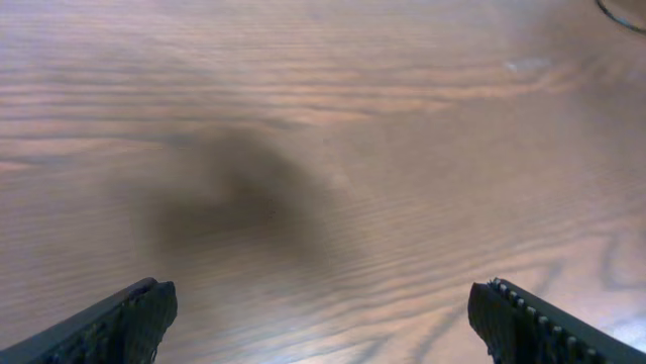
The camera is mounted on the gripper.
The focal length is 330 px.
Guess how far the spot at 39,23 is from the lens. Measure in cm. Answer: 26.4
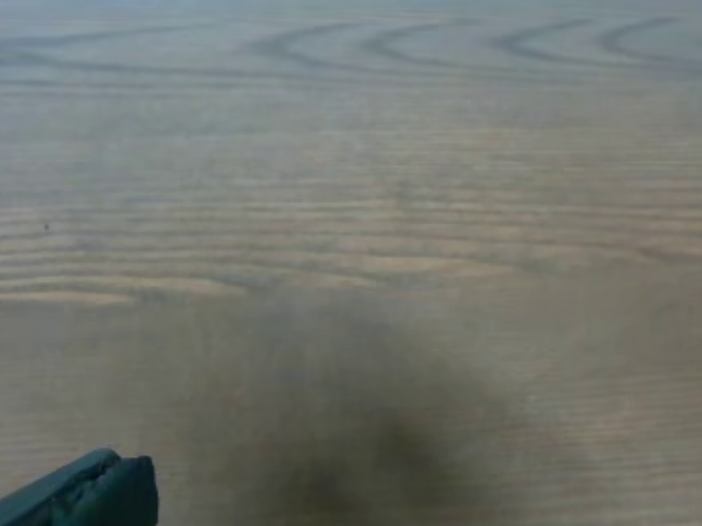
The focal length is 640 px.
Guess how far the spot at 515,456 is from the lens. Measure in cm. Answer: 30.1
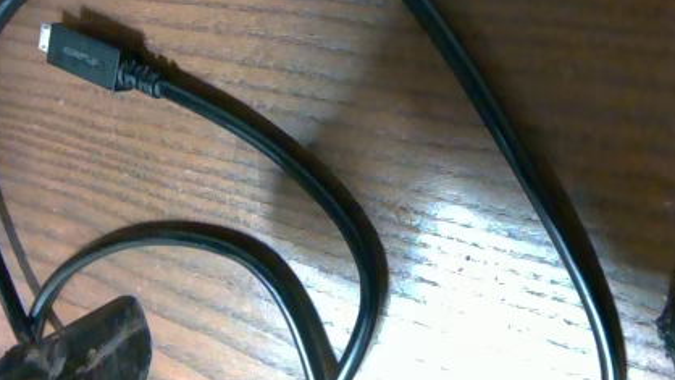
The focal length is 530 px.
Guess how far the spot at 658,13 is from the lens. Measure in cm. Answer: 7.8
